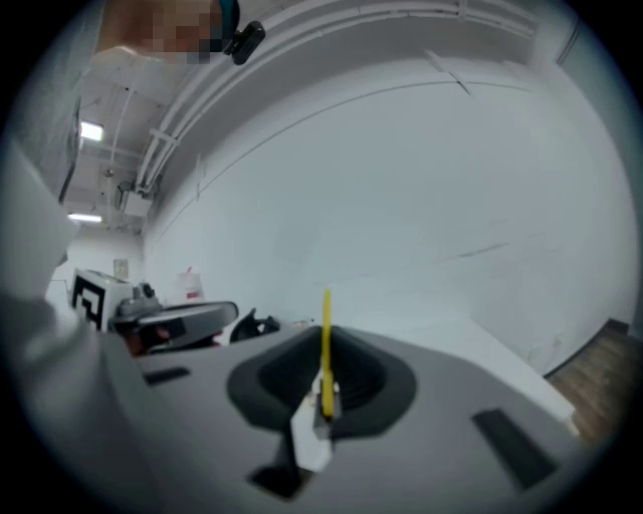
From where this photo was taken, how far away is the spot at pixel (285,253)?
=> 85.7 cm
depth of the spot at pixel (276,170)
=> 87.9 cm
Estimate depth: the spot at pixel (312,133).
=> 78.8 cm
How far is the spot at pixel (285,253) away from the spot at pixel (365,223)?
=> 46.8 cm
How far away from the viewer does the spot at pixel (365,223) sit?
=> 70.0 cm
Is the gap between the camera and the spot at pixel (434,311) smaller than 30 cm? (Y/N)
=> N
